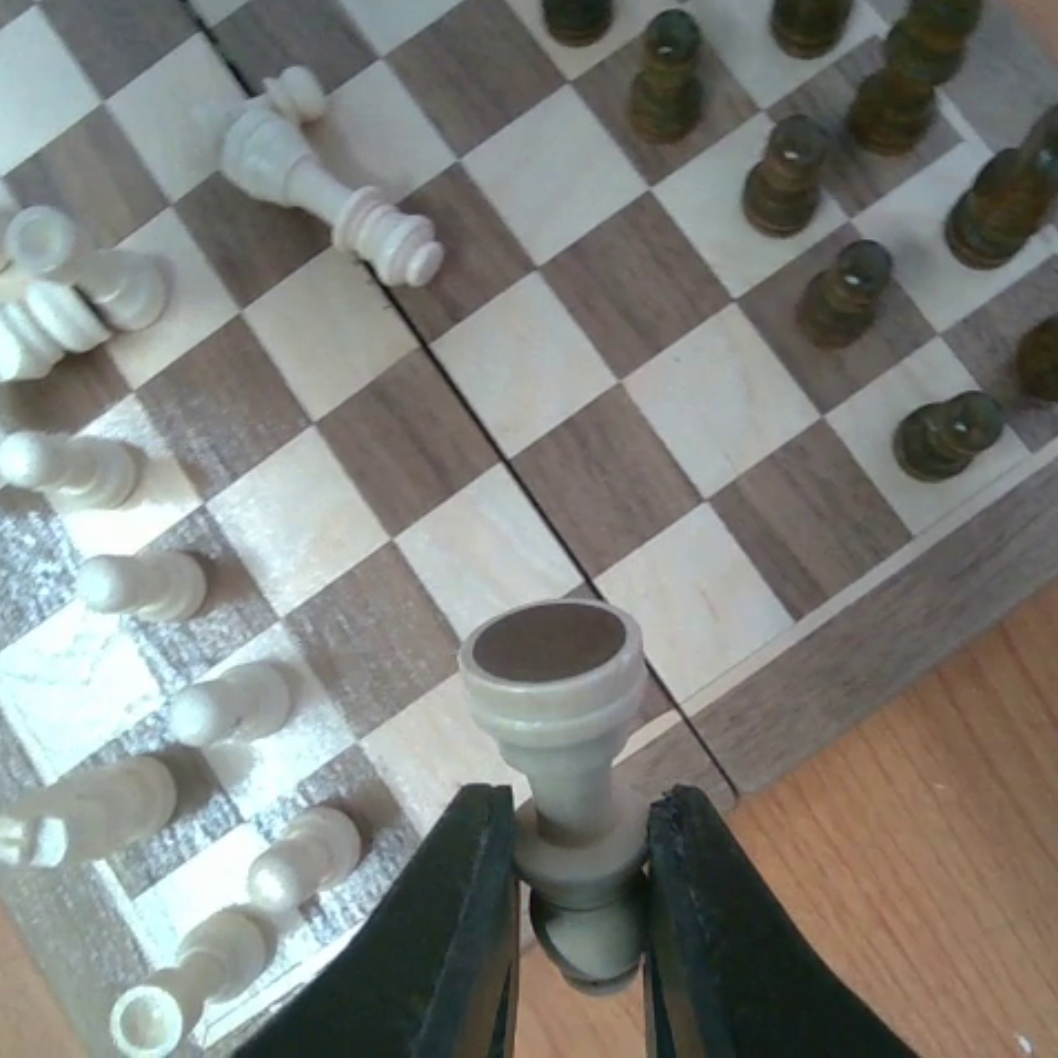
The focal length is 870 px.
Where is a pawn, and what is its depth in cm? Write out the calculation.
Pixel: (945, 435)
Endpoints: (925, 406), (971, 460)
Size in pixels = sqrt((971 - 925)^2 + (460 - 406)^2) = 71 px
Real size: about 1.3 cm
Depth = focal length * real size / size in pixels = 870 * 1.3 / 71 = 15.9 cm
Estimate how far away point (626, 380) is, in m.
0.182
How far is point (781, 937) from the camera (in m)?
0.062
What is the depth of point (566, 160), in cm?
18.8
